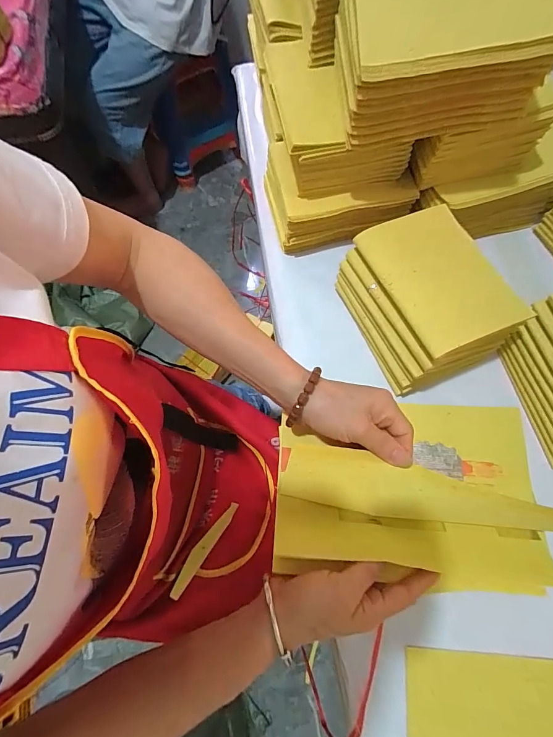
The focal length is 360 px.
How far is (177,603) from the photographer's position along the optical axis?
0.403m

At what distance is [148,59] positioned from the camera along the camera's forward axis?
1094mm

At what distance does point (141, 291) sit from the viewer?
304 millimetres

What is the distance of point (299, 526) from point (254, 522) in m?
0.171

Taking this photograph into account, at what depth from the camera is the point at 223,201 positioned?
166.2 cm

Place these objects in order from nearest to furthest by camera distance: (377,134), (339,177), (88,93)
(377,134) < (339,177) < (88,93)

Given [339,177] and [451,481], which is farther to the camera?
[339,177]

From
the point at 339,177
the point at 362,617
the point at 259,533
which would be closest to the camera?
the point at 362,617

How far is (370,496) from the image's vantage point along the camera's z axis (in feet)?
1.016

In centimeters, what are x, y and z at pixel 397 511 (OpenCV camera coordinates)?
(10.6, 12.6, 31.1)

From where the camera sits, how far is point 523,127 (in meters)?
0.354

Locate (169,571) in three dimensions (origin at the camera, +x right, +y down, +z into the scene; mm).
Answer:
(-122, 233, 405)

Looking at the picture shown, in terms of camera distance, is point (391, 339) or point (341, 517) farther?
point (391, 339)

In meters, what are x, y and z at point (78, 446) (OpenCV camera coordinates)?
(-0.104, 0.041, 0.187)

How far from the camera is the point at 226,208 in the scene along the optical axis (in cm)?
166.4

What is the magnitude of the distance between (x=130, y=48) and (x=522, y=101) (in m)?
1.234

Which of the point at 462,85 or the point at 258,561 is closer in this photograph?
the point at 462,85

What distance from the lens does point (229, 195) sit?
1.702 m

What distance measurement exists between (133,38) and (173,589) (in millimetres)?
1426

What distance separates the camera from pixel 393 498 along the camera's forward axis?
305 mm

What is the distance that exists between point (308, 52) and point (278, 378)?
361 mm

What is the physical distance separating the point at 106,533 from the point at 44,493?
75 millimetres

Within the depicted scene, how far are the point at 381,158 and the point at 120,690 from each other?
1.719ft
